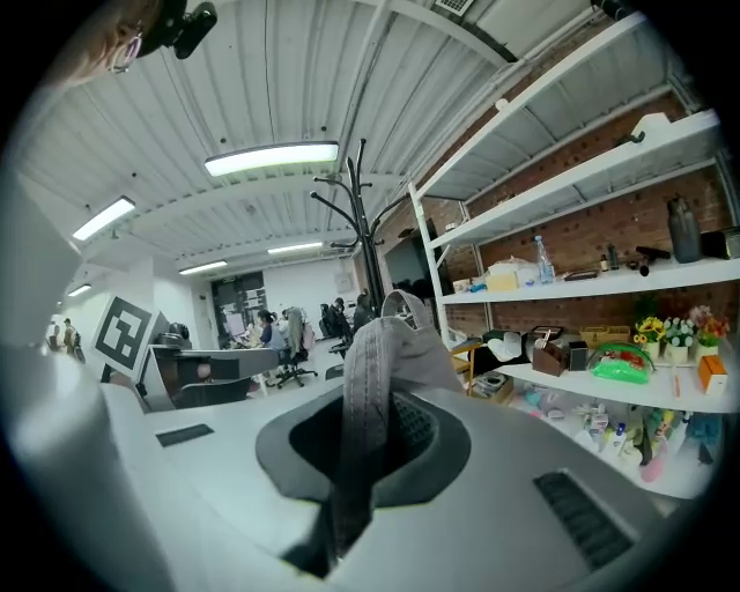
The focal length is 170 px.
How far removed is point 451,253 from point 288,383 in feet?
10.064

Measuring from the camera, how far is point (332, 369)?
1.765 m

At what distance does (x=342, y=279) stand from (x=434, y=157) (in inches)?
174.26

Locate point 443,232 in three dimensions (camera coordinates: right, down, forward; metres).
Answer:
(0.891, -0.717, 1.932)

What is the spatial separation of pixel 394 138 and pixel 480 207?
1313mm

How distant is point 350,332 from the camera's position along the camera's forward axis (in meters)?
2.781

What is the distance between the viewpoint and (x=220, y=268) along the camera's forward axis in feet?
13.364

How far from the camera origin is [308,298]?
5317 millimetres

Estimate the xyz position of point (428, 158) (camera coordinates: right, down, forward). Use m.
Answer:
(0.677, -1.528, 1.641)

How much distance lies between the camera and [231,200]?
69.39 inches

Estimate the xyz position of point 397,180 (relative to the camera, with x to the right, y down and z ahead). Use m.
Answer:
(0.437, -1.737, 2.413)

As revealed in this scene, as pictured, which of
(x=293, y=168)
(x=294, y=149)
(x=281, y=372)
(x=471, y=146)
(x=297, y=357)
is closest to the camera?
(x=471, y=146)

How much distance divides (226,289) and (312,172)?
4983mm

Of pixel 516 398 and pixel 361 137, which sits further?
pixel 361 137

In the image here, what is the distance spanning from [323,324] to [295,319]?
152.2cm

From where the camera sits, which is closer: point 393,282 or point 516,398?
point 516,398

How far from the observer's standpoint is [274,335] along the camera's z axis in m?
2.442

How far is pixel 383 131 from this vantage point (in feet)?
5.028

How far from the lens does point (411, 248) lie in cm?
186.9

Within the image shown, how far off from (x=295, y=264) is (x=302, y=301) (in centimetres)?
120.4

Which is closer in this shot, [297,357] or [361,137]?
[361,137]

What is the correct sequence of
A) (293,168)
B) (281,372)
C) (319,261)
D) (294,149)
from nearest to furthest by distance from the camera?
(294,149) < (293,168) < (281,372) < (319,261)

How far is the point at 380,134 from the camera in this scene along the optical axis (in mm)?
1585
